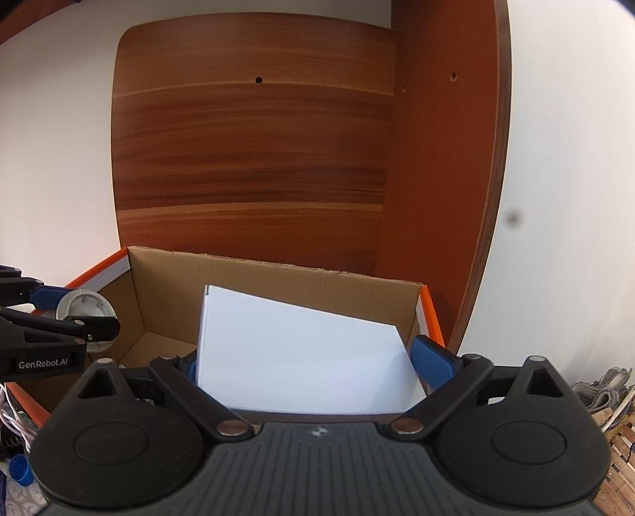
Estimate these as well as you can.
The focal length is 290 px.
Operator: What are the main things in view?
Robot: Open cardboard box, white flat-sided object, black grippers, wooden panels, white wall
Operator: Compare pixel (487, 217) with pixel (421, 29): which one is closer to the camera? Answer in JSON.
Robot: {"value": "pixel (487, 217)"}
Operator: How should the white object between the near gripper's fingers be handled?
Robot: Grip it gently by its sides and keep it steady
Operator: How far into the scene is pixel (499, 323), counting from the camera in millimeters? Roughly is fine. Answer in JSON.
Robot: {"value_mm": 198}
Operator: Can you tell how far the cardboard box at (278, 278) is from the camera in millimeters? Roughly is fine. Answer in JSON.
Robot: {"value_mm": 237}
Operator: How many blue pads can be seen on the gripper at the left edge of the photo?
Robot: One
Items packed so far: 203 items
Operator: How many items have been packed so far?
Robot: 203 items
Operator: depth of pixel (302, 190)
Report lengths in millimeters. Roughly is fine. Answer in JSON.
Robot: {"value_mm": 317}
